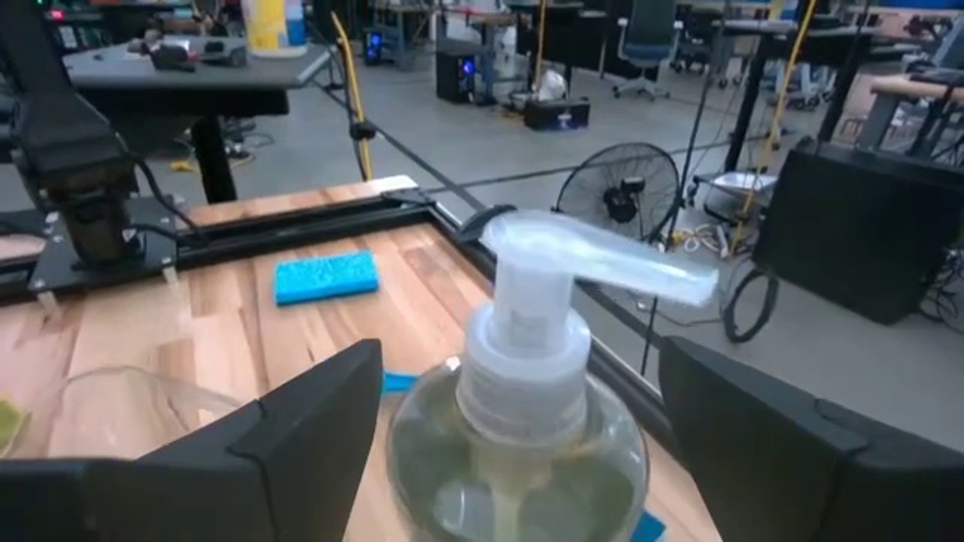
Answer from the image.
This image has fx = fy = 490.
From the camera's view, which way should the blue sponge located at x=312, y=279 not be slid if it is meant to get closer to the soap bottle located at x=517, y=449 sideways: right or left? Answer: left
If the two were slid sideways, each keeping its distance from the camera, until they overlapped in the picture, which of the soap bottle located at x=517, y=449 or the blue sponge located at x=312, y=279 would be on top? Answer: the soap bottle
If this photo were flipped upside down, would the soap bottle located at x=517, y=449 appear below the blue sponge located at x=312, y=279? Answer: no
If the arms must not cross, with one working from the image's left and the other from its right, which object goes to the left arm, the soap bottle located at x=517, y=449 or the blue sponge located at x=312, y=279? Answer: the blue sponge
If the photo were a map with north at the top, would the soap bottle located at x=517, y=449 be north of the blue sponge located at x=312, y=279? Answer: no
